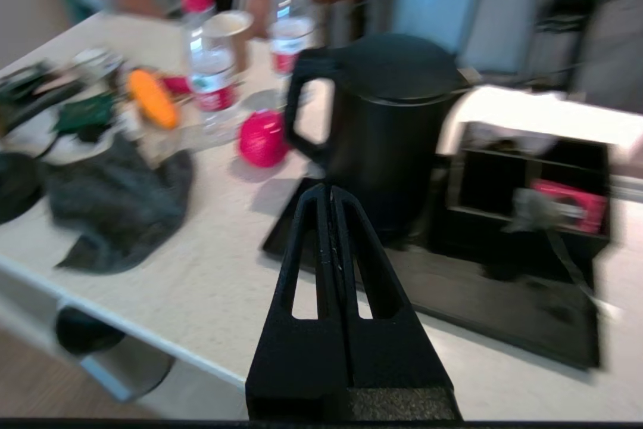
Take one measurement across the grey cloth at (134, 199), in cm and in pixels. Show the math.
Actual size: about 18.1 cm
Edge pixels: (51, 214), (188, 191)
Size in the image = sqrt((188 - 51)^2 + (214 - 191)^2) = 139 px
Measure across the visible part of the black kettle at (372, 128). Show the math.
Actual size: about 16.6 cm
Edge pixels: (287, 95), (434, 153)
Size in the image = sqrt((434 - 287)^2 + (153 - 95)^2) = 158 px
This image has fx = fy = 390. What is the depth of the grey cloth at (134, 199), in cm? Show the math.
Distance from the camera = focal length * actual size / size in the image = 390 * 18.1 / 139 = 50.8 cm
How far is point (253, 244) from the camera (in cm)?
47.2
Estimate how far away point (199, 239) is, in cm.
47.9
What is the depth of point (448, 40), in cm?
173.6
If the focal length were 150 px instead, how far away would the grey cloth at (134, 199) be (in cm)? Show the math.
Distance from the camera = focal length * actual size / size in the image = 150 * 18.1 / 139 = 19.5 cm
